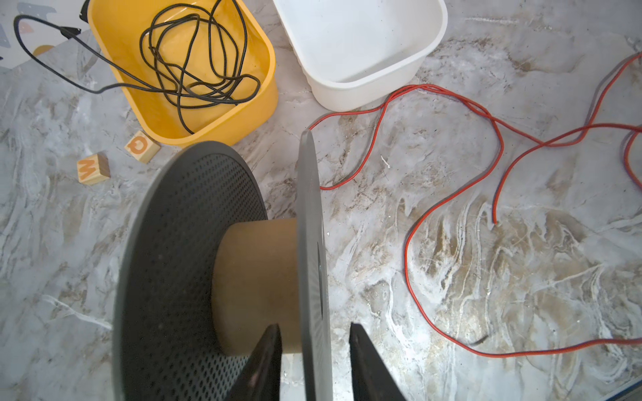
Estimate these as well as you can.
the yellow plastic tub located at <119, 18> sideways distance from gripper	left: 10.1 in
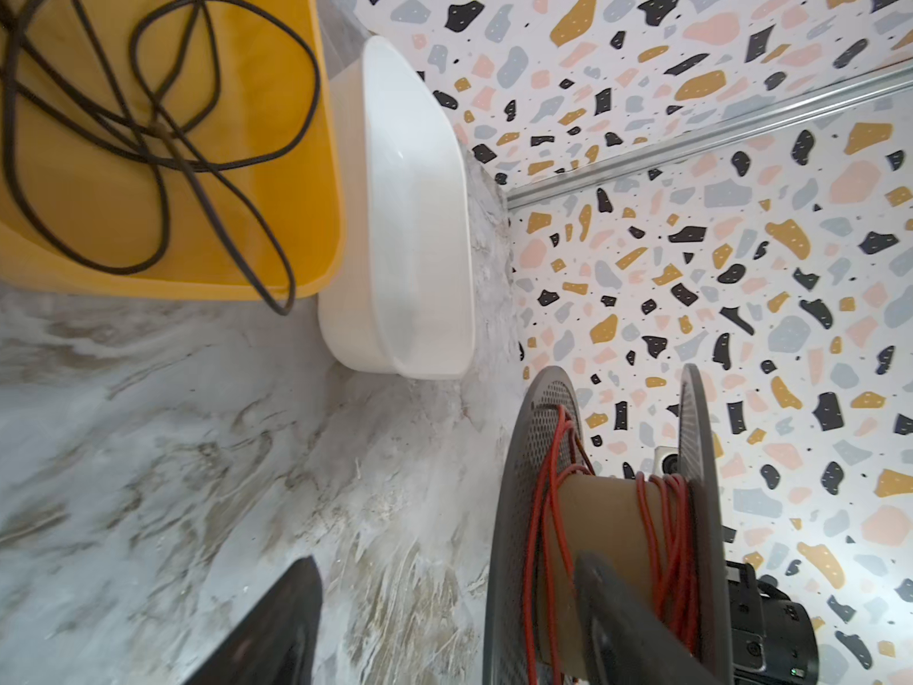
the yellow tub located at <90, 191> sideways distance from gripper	left: 6.3 in
